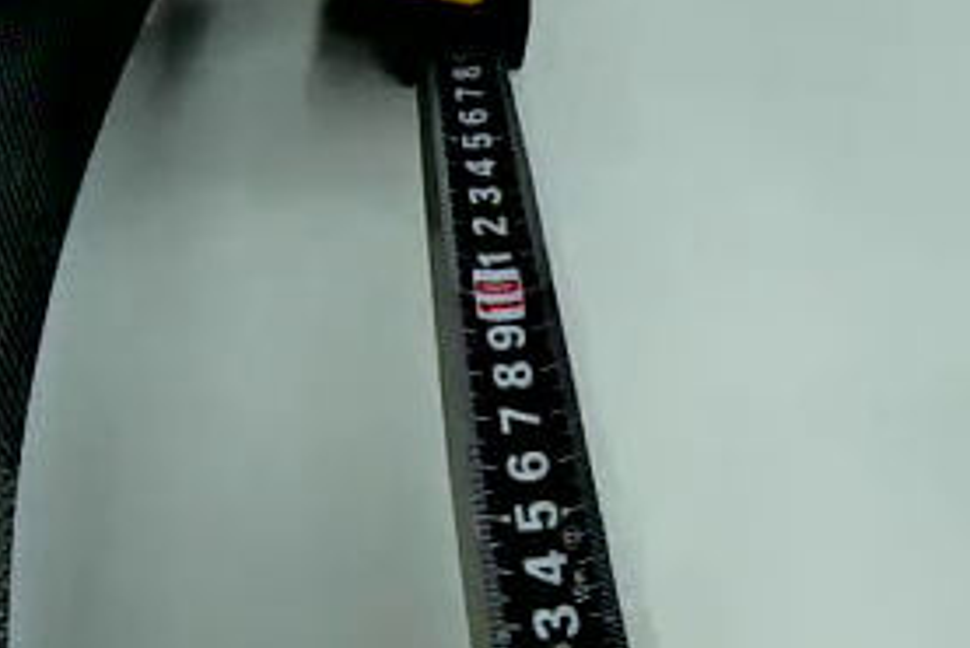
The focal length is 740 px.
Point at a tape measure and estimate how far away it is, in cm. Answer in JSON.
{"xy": [530, 527], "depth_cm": 12.6}
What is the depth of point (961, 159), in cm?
18.7
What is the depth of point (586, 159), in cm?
18.5
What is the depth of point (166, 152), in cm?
19.3
